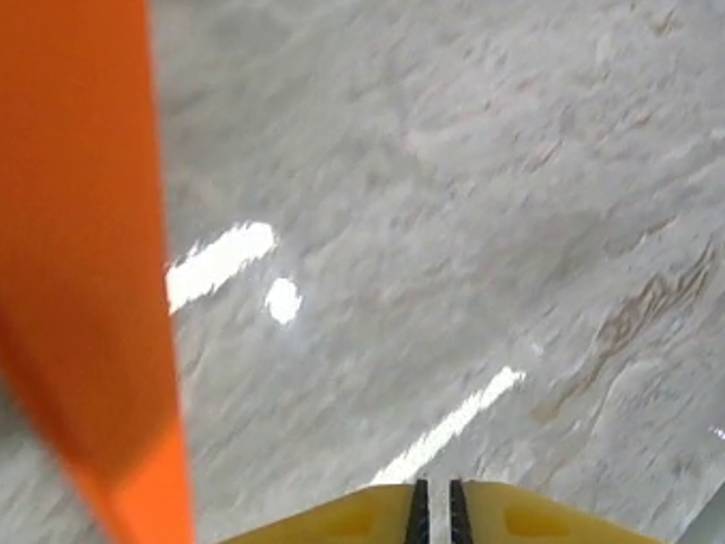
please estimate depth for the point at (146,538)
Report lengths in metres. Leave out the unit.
0.123
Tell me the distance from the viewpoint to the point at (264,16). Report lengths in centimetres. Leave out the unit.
11.5
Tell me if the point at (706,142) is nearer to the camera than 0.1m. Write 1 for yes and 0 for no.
0
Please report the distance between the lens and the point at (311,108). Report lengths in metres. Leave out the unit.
0.124
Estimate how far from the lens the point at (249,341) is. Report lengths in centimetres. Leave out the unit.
12.7
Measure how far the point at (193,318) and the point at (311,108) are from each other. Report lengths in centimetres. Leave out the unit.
3.5
